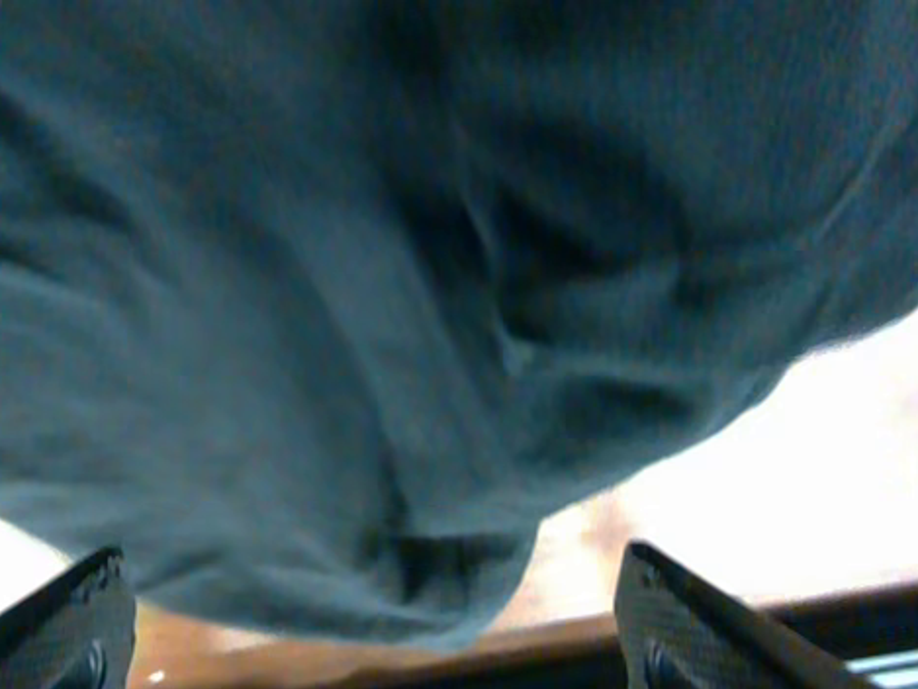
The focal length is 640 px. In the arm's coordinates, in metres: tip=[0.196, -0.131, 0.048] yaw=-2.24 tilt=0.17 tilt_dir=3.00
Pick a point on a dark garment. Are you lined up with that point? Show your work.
Dark garment: pixel (271, 282)
Going straight down, the gripper lands at: (354, 363)
Offset right in the picture: about -0.016 m
Offset up in the picture: about 0.020 m
Picture right, in the arm's axes = (cos(yaw), sin(yaw)) = (cos(-2.24), sin(-2.24)) = (-0.620, -0.784)
Picture up, in the arm's axes = (-sin(yaw), cos(yaw)) = (0.784, -0.620)
Move = offset right * picture right + offset up * picture up = -0.016 * (-0.620, -0.784) + 0.020 * (0.784, -0.620) = (0.026, 0.000) m
Target = tip + move = (0.196, -0.131) + (0.026, 0.000) = (0.222, -0.131) m
Length of the move = sqrt(0.026^2 + 0.000^2) = 0.026 m
Lined up (within 0.02 m)? 0.026 >= 0.02, so no
